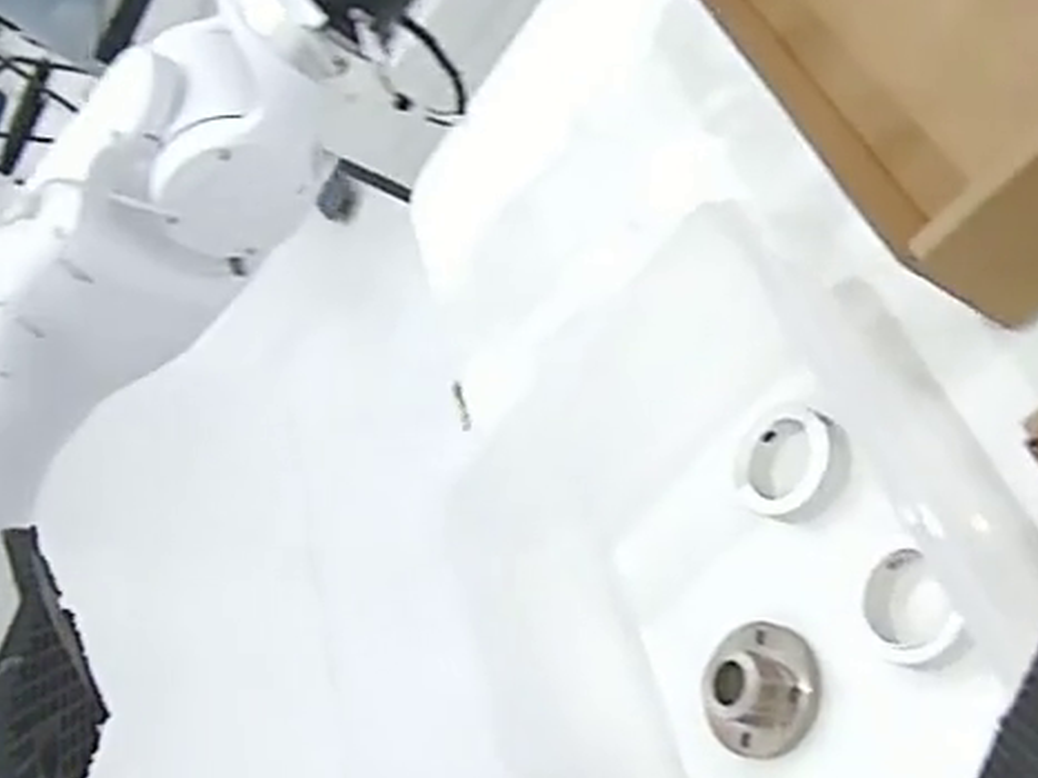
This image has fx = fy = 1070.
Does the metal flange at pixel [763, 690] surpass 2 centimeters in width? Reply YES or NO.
YES
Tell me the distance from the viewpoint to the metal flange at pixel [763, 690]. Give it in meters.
0.426
